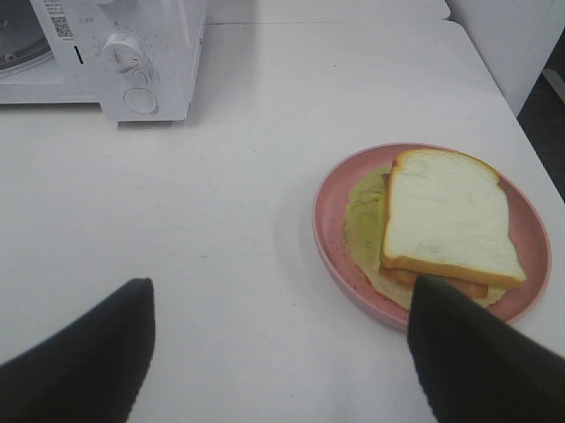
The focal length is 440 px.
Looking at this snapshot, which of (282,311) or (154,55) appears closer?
(282,311)

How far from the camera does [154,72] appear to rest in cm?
46.2

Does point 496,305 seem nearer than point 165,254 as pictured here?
Yes

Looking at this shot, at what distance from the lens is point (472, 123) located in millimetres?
539

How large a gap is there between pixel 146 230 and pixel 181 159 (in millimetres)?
100

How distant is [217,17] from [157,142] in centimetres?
28.9

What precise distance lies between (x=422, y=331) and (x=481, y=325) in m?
0.024

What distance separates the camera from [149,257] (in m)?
0.415

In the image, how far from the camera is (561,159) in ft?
5.249

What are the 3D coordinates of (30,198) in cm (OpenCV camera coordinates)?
(-26.1, 0.4, 46.1)

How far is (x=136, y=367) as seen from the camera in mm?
105

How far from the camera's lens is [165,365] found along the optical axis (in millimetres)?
352

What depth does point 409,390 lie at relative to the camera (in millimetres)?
340

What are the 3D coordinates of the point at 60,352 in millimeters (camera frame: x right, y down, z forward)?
(-40, 28, 80)

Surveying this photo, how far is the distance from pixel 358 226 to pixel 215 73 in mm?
314

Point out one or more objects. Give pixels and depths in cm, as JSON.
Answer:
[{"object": "round pink plate", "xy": [331, 221], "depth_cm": 43.5}, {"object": "sandwich", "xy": [446, 216], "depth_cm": 38.3}]

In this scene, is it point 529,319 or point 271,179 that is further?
point 271,179

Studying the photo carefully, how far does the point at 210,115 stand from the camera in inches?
21.49
